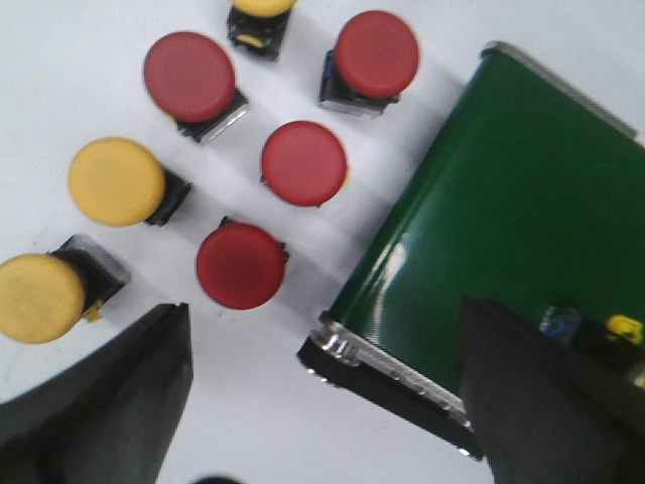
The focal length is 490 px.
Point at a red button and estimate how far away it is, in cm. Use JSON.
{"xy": [188, 75], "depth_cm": 21.0}
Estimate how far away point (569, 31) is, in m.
0.307
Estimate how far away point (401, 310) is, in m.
0.228
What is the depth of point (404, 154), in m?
0.297
